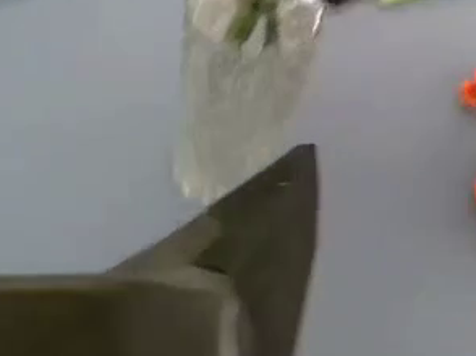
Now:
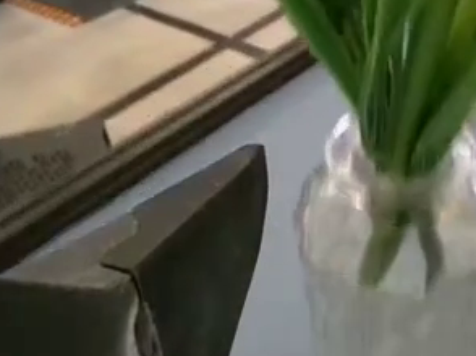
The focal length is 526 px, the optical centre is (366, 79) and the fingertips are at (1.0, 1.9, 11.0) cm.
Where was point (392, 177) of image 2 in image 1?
out of view
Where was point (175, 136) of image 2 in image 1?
out of view
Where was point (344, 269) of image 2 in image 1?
[212, 31]
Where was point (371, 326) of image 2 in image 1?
[222, 69]
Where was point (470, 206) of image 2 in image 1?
[299, 7]
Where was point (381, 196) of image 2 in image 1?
out of view
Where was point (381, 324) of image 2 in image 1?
[228, 69]
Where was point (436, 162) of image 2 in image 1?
out of view
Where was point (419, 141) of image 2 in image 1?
out of view
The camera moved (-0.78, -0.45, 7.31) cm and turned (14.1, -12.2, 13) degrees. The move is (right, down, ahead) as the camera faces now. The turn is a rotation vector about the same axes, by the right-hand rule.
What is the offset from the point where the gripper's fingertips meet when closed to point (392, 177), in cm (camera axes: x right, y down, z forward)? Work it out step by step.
Match in image 1: out of view, so can't triangulate
Depth by eye ≈ 10.5 cm
Right of the camera = (x - centre x) * depth / focal length = (392 - 366) * 10.5 / 526 = 0.5 cm
Down from the camera = (y - centre y) * depth / focal length = (177 - 79) * 10.5 / 526 = 2.0 cm
From the fingertips = (right, down, depth) - fingertips = (0.5, 2.0, 10.5) - (1.0, 1.9, 11.0) = (-0.5, 0.1, -0.5) cm
If I closed now, would that point be between the fingertips? yes
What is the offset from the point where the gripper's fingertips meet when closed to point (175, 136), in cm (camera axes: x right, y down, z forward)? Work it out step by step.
Match in image 1: out of view, so can't triangulate
Depth by eye ≈ 33.5 cm
Right of the camera = (x - centre x) * depth / focal length = (175 - 366) * 33.5 / 526 = -12.2 cm
Down from the camera = (y - centre y) * depth / focal length = (136 - 79) * 33.5 / 526 = 3.6 cm
From the fingertips = (right, down, depth) - fingertips = (-12.2, 3.6, 33.5) - (1.0, 1.9, 11.0) = (-13.2, 1.7, 22.5) cm
If I closed now, would that point be between the fingertips? no
